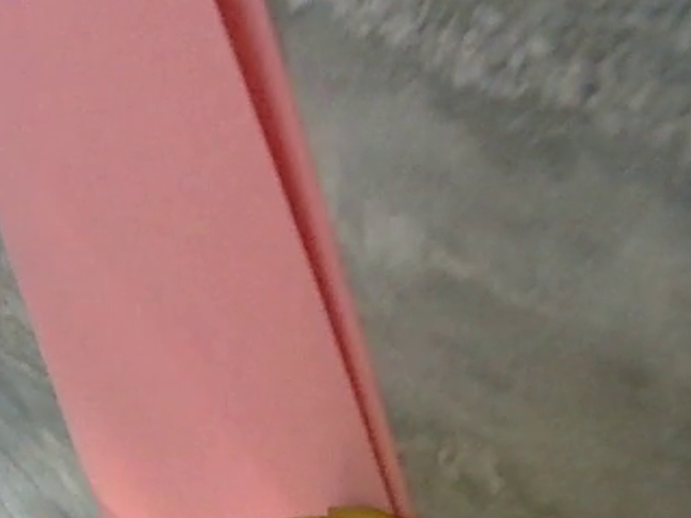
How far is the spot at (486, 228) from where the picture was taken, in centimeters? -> Depth: 6.8cm.
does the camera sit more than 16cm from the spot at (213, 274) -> No
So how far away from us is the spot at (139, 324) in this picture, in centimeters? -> The camera is 12.6cm from the spot at (139, 324).
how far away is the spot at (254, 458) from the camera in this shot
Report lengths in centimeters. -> 10.9cm.
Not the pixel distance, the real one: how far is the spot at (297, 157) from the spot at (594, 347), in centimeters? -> Estimated: 3.6cm.
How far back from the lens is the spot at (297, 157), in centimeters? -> I'd say 8.5cm.
